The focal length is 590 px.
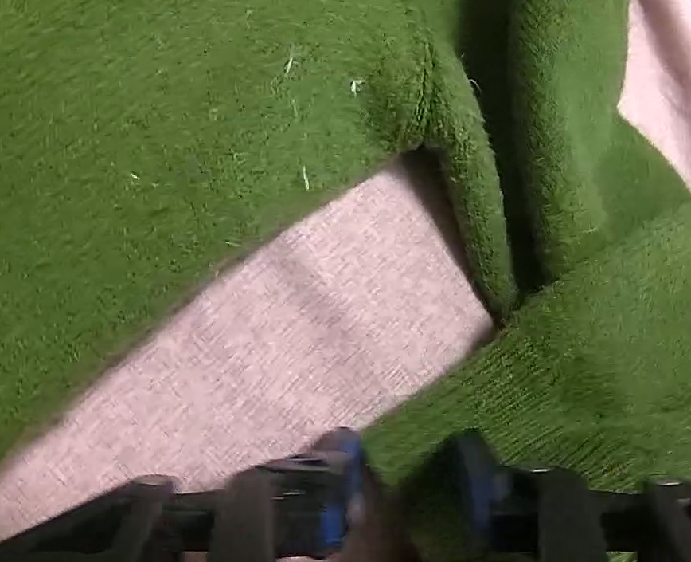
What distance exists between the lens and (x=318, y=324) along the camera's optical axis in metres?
0.17

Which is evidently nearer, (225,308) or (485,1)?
(225,308)

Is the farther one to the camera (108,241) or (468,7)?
(468,7)

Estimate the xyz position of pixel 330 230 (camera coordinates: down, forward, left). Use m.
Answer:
(-0.015, 0.172, 0.004)

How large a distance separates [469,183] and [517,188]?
0.02 metres

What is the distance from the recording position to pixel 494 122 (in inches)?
6.99

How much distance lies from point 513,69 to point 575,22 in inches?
1.12

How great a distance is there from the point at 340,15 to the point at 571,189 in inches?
3.39

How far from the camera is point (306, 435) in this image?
0.16 metres

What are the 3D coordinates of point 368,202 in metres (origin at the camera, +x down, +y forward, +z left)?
(-0.024, 0.179, -0.007)

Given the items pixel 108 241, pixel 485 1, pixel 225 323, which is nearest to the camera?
pixel 108 241

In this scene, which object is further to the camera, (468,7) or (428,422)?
(468,7)

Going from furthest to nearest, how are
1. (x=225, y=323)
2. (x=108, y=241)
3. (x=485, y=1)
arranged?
(x=485, y=1) > (x=225, y=323) > (x=108, y=241)

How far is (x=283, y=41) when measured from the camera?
145 millimetres

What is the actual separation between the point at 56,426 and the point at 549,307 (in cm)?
13.2

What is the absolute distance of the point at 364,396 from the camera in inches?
6.55

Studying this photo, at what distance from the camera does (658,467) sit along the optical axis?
114 mm

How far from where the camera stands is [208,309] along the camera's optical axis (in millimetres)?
153

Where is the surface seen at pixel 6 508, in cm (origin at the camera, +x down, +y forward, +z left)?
(5.3, 11.9, 8.4)

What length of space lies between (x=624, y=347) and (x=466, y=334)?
0.05 metres

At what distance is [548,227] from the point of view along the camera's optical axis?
0.17m

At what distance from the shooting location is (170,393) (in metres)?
0.14
